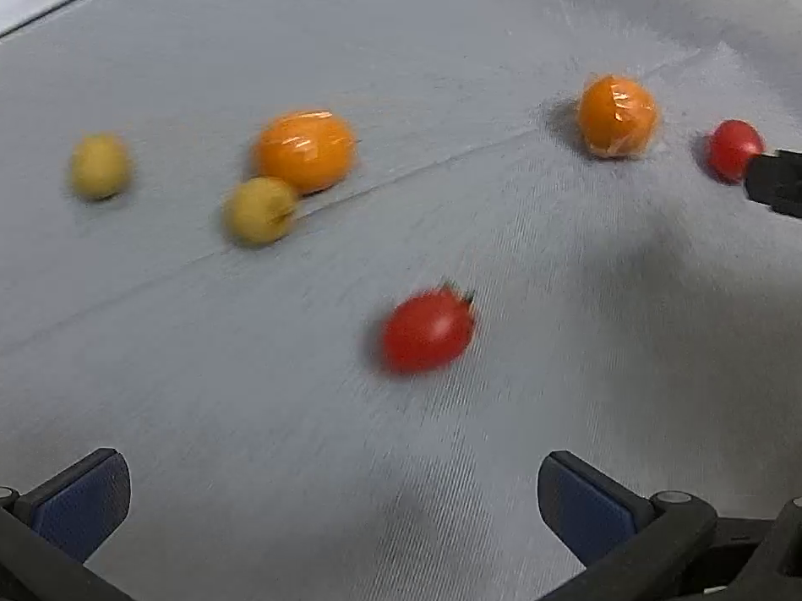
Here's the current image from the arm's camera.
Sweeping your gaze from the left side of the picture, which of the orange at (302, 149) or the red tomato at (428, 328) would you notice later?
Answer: The red tomato
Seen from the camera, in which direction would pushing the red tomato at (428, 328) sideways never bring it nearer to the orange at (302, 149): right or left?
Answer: Right
